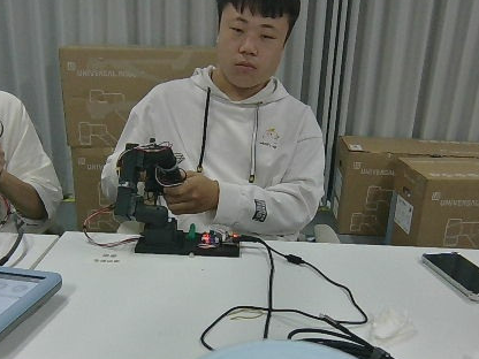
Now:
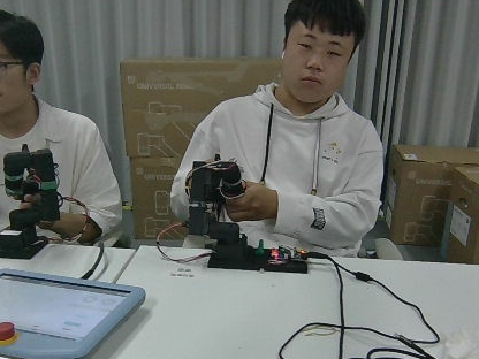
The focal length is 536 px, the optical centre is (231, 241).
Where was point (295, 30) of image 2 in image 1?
[226, 13]
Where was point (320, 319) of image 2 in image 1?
[247, 302]
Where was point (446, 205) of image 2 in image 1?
[390, 195]
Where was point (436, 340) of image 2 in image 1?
[364, 320]
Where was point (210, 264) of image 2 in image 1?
[137, 248]
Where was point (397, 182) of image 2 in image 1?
[343, 173]
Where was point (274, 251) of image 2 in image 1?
[205, 235]
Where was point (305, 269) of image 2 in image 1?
[237, 253]
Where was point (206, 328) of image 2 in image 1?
[126, 314]
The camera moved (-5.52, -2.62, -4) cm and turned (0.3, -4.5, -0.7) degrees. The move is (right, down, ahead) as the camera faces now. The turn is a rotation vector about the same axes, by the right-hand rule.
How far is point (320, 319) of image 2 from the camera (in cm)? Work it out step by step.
Same point in image 1: (247, 302)
Lens distortion: small
Without the rotation = (247, 302) rotated by (-0.3, 4.5, 0.7) degrees = (289, 306)
Disparity in x = 289 - 320 = -31 px
Pixels from centre = 289 - 231 = 58 px
Depth = (focal length × move right - pixels from centre × move ahead) / disparity = (536 × (-5.52) - 58 × (-4)) / (-31) = (-2958.72 - (-232)) / (-31) = -2726.72 / (-31) = 88.0 cm
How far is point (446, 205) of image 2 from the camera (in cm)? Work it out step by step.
Same point in image 1: (390, 195)
Lens distortion: small
Without the rotation = (390, 195) rotated by (-0.3, 4.5, 0.7) degrees = (437, 199)
Disparity in x = 437 - 446 = -9 px, too small to triangulate
Depth by eye ≈ 282.8 cm
